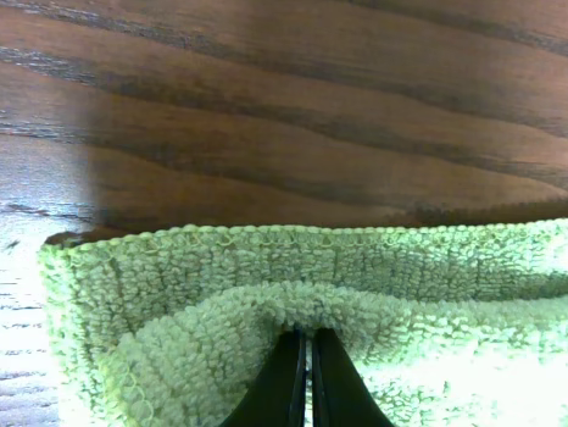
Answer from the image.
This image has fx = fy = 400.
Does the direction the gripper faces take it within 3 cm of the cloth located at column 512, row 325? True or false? False.
